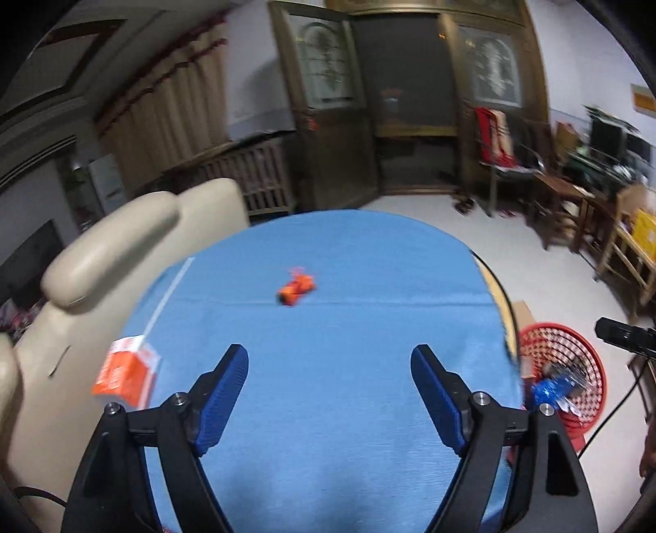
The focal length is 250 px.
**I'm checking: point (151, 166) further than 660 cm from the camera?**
No

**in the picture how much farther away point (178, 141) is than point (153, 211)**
My estimate is 187 cm.

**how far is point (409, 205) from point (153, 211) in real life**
Roughly 222 cm in a straight line.

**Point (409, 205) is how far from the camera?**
It's roughly 231 cm from the lens.

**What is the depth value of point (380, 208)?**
Approximately 234 cm.

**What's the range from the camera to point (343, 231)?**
Roughly 67 cm from the viewpoint.

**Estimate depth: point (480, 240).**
Roughly 161 cm.

